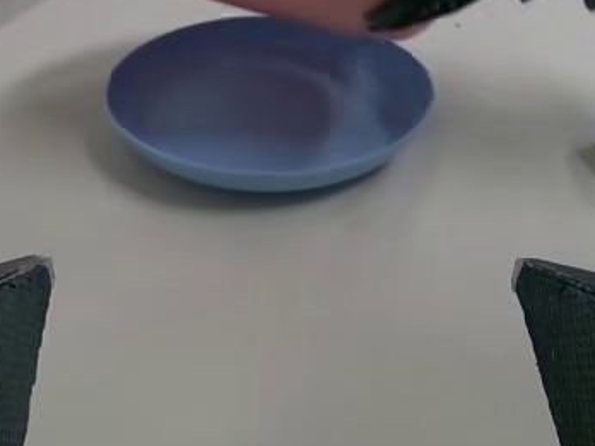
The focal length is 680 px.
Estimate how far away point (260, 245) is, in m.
0.305
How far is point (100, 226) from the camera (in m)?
0.320
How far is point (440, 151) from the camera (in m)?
0.359
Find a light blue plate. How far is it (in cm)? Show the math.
Location: (329, 115)
Opposite edges: (108, 97), (427, 112)
Size in pixels = √((427 - 108)² + (112 - 97)²) = 319 px
True size ≈ 17.2 cm
Depth = focal length · true size / size in pixels = 680 · 17.2 / 319 = 36.7 cm
